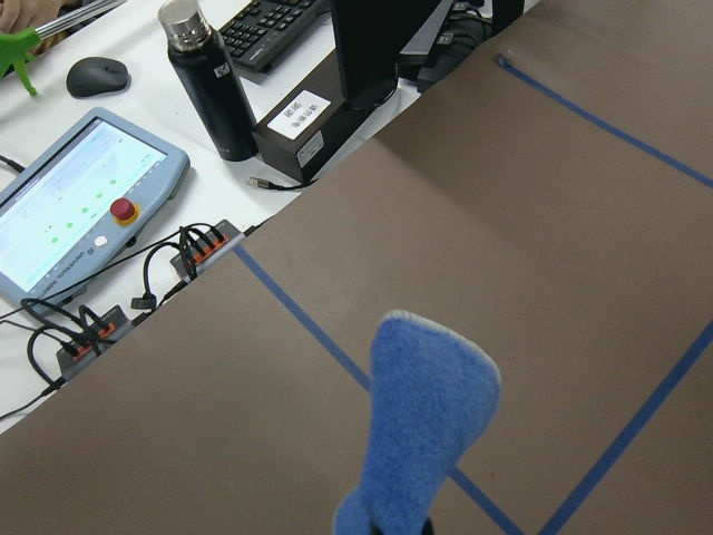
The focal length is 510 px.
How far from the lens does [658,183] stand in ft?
1.77

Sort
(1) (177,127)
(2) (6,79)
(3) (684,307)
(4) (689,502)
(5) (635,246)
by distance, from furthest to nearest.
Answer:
1. (2) (6,79)
2. (1) (177,127)
3. (5) (635,246)
4. (3) (684,307)
5. (4) (689,502)

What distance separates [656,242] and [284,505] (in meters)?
0.43

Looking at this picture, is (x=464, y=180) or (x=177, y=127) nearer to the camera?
(x=464, y=180)

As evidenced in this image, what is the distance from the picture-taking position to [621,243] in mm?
512

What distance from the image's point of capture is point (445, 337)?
190 millimetres

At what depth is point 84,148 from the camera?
77.3cm

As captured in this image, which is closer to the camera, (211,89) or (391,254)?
(391,254)

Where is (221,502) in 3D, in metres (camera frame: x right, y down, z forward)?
(-0.117, 0.202, 0.439)

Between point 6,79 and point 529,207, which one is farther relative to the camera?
point 6,79

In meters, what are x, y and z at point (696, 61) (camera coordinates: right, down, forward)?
(0.407, -0.245, 0.616)

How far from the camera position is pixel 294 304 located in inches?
20.53

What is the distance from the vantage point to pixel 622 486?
409mm

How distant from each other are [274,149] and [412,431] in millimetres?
579

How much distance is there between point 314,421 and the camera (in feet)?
1.52

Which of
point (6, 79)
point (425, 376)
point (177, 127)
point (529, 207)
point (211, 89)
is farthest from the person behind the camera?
point (6, 79)

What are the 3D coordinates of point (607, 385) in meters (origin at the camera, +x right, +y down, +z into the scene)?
(0.217, 0.104, 0.447)

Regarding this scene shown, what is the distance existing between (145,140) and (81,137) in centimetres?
11.0

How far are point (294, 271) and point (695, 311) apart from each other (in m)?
0.38

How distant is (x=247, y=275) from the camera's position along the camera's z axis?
54.4 cm

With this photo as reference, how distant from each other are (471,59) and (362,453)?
0.50 m

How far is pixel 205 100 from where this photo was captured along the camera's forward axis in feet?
2.17

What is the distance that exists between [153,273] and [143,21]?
56.5 cm
